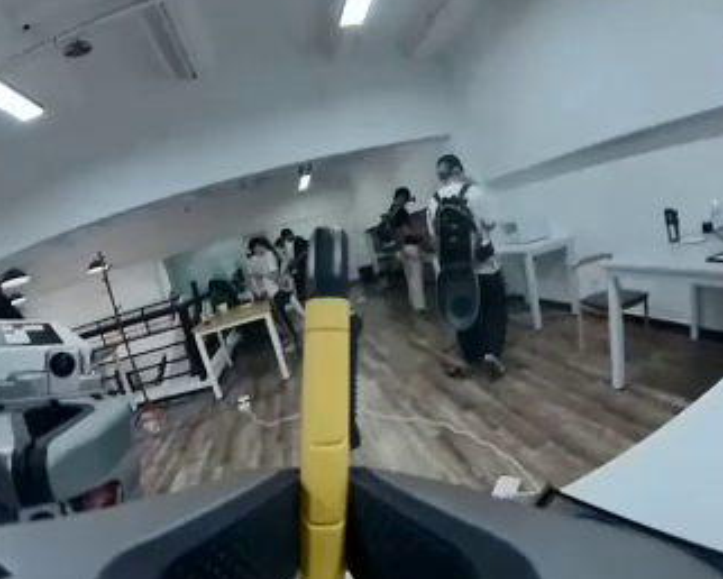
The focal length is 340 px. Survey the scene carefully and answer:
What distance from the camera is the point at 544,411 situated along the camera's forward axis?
65.50 inches

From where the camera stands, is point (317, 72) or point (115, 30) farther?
point (317, 72)

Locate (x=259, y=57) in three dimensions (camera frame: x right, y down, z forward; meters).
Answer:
(-0.962, -2.323, 2.903)

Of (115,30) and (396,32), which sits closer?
(115,30)

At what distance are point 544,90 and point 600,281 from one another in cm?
156.0

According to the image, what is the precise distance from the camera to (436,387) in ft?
7.35

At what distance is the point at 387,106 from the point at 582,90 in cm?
186.0

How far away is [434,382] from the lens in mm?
2323

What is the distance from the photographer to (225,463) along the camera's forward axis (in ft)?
5.96

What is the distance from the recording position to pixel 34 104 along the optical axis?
1.52 m

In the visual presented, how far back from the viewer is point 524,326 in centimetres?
285.6

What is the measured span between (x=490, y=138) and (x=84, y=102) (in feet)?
13.32

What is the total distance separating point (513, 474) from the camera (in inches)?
51.43

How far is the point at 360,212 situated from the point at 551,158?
3.28 meters

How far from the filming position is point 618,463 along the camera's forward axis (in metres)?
0.39

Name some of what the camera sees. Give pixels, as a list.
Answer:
- utility knife (324, 483)

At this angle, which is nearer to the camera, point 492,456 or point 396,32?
point 492,456

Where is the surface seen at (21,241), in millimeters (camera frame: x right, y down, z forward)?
(-3523, -551, 2528)
